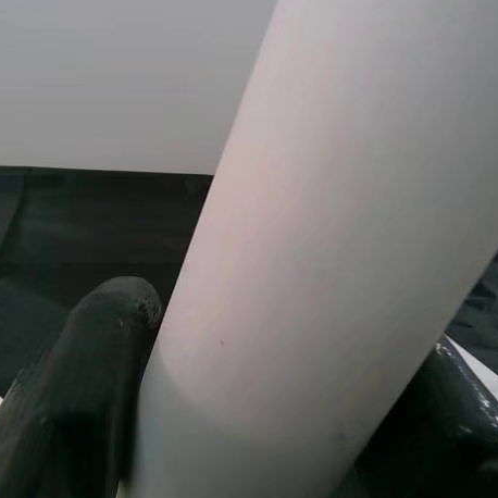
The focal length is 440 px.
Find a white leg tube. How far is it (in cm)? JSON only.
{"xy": [385, 157], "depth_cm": 5.5}
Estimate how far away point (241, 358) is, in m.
0.055
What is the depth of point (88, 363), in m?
0.060
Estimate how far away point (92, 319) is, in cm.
6.8
